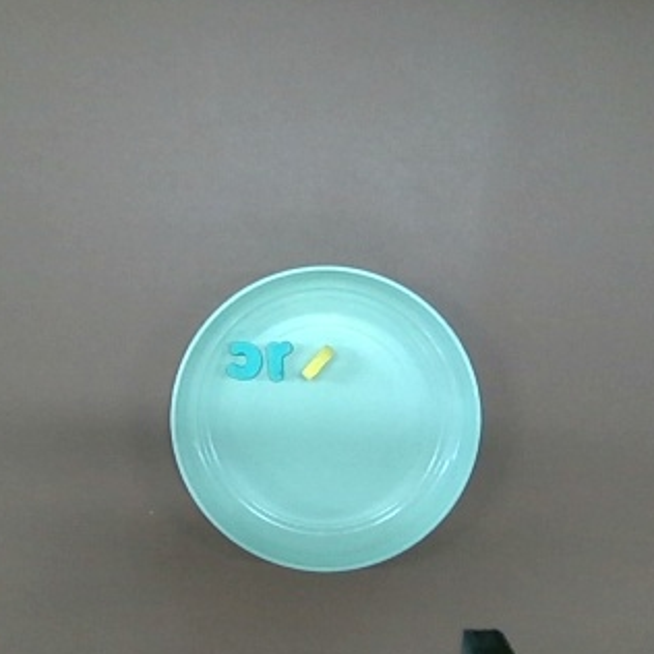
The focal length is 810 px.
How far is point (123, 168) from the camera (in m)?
0.53
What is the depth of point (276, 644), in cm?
55.1
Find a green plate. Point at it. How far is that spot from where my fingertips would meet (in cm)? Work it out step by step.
Where the fingertips would meet: pixel (227, 647), depth ≈ 16.4 cm
Green plate: pixel (328, 470), depth ≈ 53.3 cm
Forward = object depth - fingertip depth = 53.3 - 16.4 = 36.9 cm
Right of the fingertips ≈ 4.4 cm
Down from the fingertips ≈ 2.2 cm
Distance = sqrt(forward^2 + right^2 + down^2) = sqrt(36.9^2 + 4.4^2 + 2.2^2) = 37.2 cm
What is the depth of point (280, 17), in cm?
51.9
